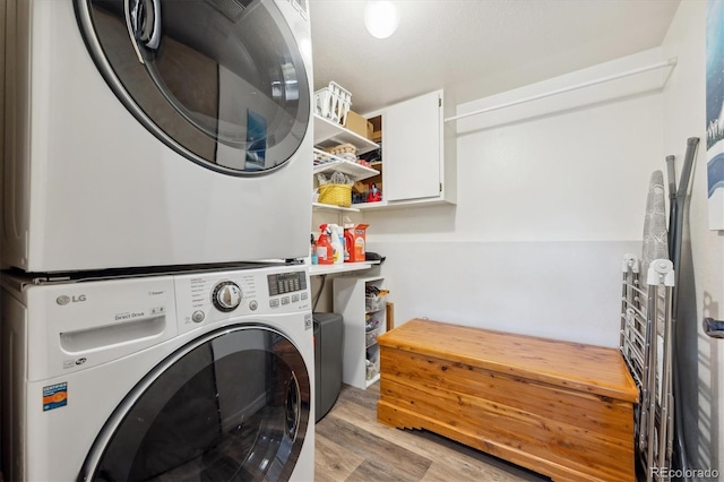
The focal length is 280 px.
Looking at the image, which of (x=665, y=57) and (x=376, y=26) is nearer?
(x=376, y=26)

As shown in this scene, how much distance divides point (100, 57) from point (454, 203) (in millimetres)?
1999

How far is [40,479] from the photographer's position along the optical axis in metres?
0.45

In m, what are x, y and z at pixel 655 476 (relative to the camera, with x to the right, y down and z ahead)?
(1.11, 0.89, 1.07)

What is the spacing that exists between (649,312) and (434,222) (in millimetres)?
1327

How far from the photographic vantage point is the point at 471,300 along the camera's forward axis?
6.70 ft

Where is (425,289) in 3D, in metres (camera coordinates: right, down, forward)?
(0.51, 0.38, 2.23)

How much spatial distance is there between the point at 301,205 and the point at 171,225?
0.37m

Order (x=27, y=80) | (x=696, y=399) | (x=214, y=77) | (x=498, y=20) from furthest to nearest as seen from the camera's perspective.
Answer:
(x=498, y=20), (x=696, y=399), (x=214, y=77), (x=27, y=80)

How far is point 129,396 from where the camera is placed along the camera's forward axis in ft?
1.78

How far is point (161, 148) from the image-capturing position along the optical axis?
590 mm

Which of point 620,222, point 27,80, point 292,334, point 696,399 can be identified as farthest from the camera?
point 620,222

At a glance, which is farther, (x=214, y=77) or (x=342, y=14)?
(x=342, y=14)

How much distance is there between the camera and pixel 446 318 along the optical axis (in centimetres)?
214

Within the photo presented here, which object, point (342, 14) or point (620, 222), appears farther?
point (620, 222)

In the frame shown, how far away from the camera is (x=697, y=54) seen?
111 centimetres

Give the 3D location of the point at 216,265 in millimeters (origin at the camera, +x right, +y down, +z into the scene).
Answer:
(-410, 69, 792)

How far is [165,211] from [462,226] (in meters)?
1.93

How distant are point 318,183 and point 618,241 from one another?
1998 mm

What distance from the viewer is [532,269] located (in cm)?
184

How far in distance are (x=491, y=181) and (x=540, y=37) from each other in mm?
835

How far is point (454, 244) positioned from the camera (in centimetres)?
212

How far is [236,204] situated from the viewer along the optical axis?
0.72 metres
